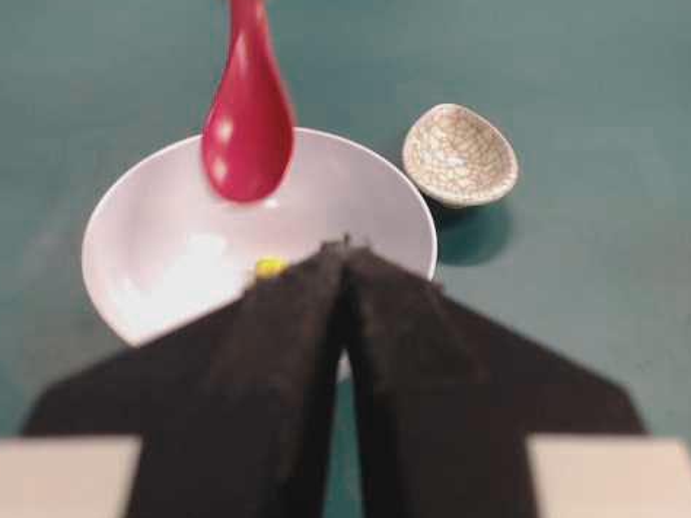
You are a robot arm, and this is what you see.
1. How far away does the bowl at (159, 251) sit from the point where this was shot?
13.8 inches or so.
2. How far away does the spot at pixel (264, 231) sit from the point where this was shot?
14.7 inches or so.
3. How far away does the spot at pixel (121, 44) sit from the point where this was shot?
19.2 inches or so.
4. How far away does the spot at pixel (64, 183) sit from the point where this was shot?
16.0 inches or so.
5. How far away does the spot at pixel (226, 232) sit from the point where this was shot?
14.6 inches or so.
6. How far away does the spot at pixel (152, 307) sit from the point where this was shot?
13.2 inches or so.
